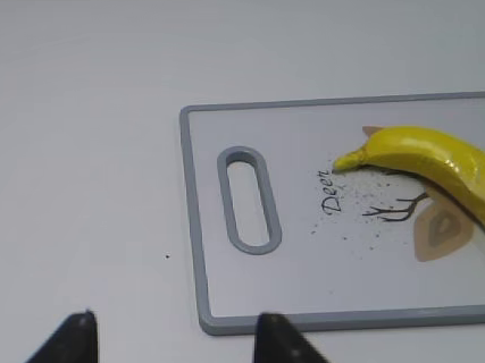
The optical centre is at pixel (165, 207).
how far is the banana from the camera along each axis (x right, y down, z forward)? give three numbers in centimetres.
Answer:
(20.7, -4.1, 43.7)
